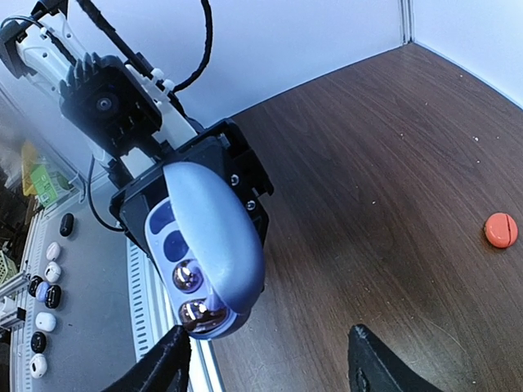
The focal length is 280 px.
If the wireless bluetooth earbuds at <187, 275> shifted slightly right in the frame, would the horizontal distance between the wireless bluetooth earbuds at <187, 275> and the red disc shrink?
[a] no
[b] yes
b

A lid slides in horizontally and hides the wireless bluetooth earbuds at <187, 275> only after hiding the red disc. From which side of the image does it enter: right or left?
[a] left
[b] right
b

Under the convention that brightness falls off with distance from the lens in a depth image, which object shows up more brightly, the wireless bluetooth earbuds at <187, 275> or the red disc?
[a] the red disc
[b] the wireless bluetooth earbuds
b

